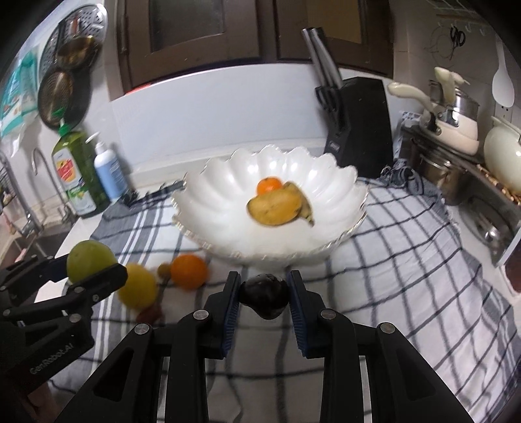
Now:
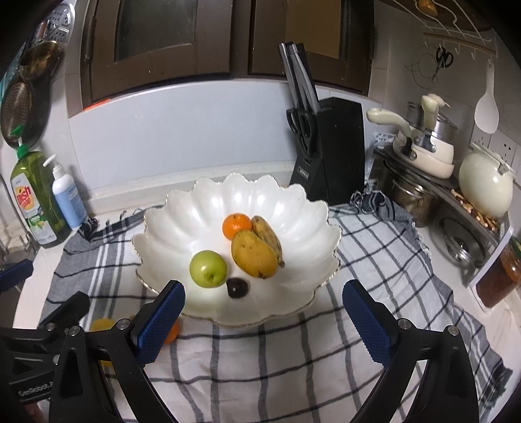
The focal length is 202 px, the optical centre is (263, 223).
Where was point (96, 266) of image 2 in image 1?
[134, 228]
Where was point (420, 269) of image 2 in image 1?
[448, 240]
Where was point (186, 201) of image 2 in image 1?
[223, 168]
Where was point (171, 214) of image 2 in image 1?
[209, 179]
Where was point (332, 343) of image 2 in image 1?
[359, 299]
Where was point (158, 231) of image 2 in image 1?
[197, 192]
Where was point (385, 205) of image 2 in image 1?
[414, 179]
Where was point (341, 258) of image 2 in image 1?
[370, 224]
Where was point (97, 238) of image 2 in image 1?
[137, 204]
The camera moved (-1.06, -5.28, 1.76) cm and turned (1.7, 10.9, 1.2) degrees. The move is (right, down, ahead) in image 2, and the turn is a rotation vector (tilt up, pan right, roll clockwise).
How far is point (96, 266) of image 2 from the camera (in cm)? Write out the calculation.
In image 1: (134, 228)
Lens distortion: too large to triangulate
Depth ~ 26.0 cm
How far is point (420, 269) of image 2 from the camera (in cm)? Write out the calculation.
In image 1: (448, 240)
Lens distortion: too large to triangulate
Depth ~ 27.3 cm
